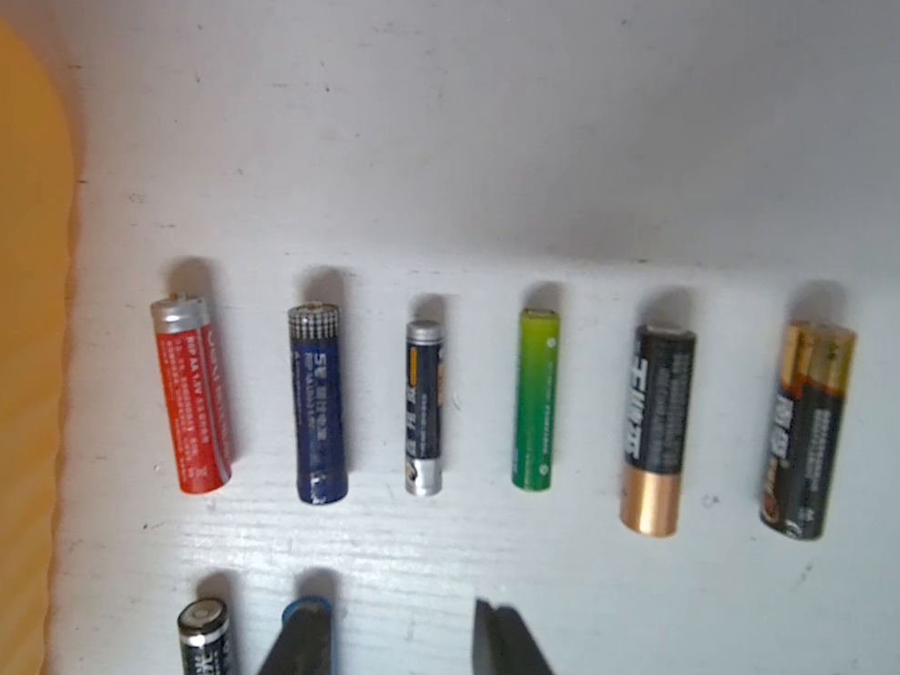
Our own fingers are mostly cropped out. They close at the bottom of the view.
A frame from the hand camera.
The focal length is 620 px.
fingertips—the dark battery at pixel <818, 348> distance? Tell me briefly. Estimated at 11.7 cm.
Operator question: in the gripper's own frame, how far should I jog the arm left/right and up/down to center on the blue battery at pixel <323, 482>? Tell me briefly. Go 1.8 cm left and 2.3 cm down.
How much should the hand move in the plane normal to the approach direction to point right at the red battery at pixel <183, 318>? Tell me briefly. The move is 5.3 cm left and 1.4 cm up.
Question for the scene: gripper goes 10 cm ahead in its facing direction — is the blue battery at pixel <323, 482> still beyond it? No
